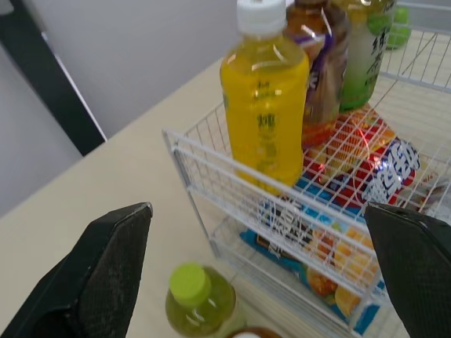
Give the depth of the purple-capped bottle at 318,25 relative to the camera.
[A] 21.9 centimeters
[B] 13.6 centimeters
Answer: [A] 21.9 centimeters
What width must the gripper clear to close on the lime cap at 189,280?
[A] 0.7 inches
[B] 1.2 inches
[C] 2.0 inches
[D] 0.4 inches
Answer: [B] 1.2 inches
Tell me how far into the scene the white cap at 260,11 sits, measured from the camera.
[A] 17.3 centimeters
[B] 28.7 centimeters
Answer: [A] 17.3 centimeters
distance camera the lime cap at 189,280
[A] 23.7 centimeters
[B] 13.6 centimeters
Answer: [A] 23.7 centimeters
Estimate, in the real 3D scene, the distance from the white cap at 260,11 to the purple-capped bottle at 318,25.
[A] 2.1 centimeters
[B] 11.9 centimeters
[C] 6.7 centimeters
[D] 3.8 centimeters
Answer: [C] 6.7 centimeters
